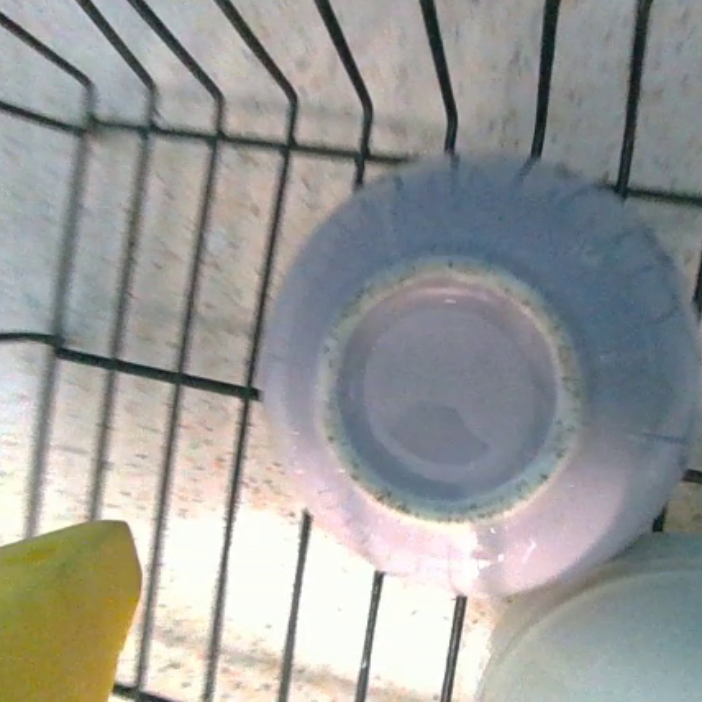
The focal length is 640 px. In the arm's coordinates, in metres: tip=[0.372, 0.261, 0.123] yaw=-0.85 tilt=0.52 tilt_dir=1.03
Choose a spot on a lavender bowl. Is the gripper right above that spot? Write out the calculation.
Lavender bowl: at (466, 391)
Going straight down, the gripper lands at: (453, 503)
Error right in the picture ≈ 0.003 m
Error up in the picture ≈ 0.021 m
Picture right, in the arm's axes = (cos(yaw), sin(yaw)) = (cos(-0.85), sin(-0.85)) = (0.660, -0.751)
Picture up, in the arm's axes = (-sin(yaw), cos(yaw)) = (0.751, 0.660)
Move = error right × picture right + error up × picture up = 0.003 × (0.660, -0.751) + 0.021 × (0.751, 0.660) = (0.018, 0.012) m
Target = tip + move = (0.372, 0.261) + (0.018, 0.012) = (0.390, 0.273) m
Distance to move = √(0.018² + 0.012²) = 0.022 m
Lined up (within 0.02 m)? 0.022 ≥ 0.02, so no
